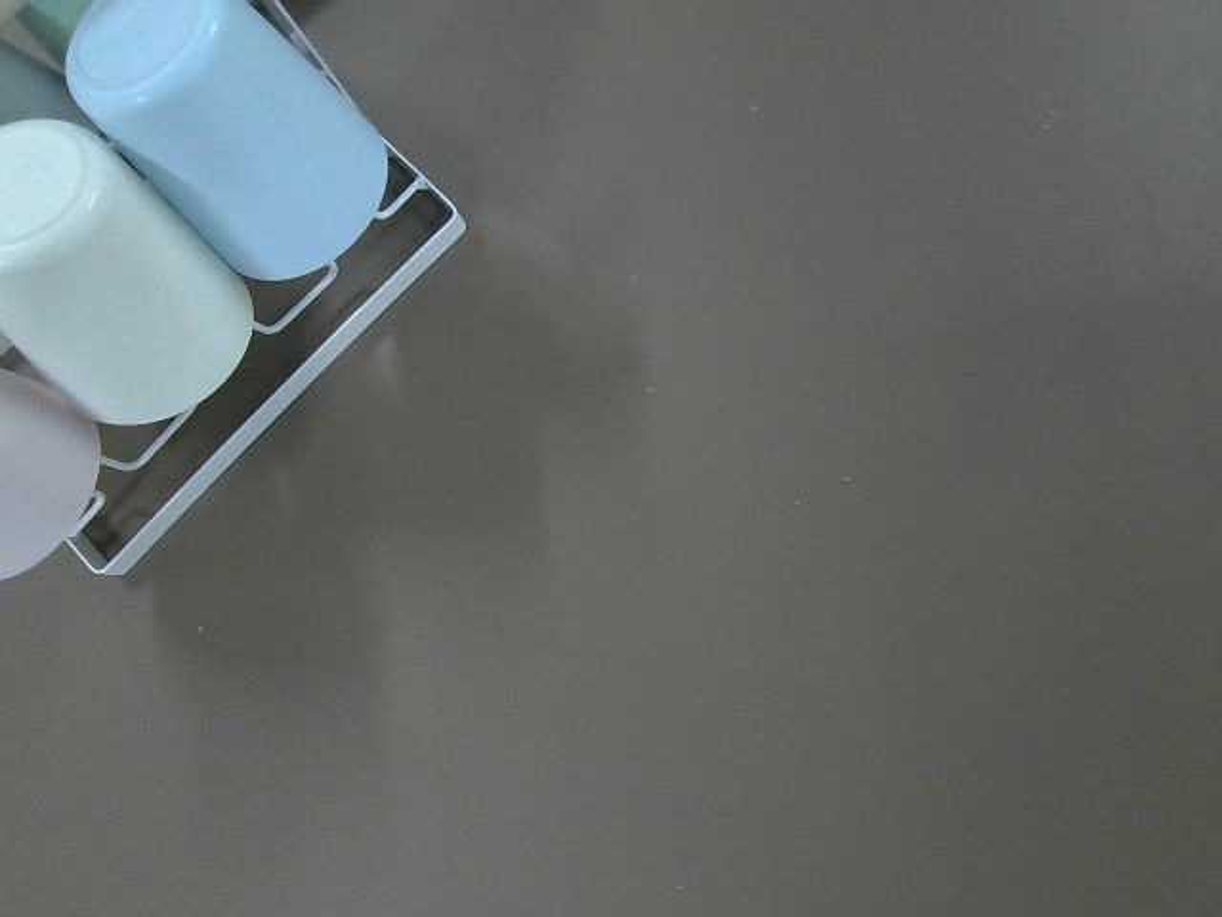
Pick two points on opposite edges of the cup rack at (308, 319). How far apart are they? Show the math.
Actual size ≈ 23.2 cm
Opposite edges: (69, 546), (429, 182)
Size in pixels = √((429 - 69)² + (546 - 182)²) = 512 px
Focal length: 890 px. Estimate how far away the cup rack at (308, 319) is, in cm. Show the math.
Distance from the camera = focal length × actual size / size in pixels = 890 × 23.2 / 512 = 40.3 cm
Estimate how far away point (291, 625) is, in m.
0.387
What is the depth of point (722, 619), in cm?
36.3
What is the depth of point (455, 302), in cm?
40.5
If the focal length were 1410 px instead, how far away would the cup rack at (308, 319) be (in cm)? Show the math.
Distance from the camera = focal length × actual size / size in pixels = 1410 × 23.2 / 512 = 63.9 cm
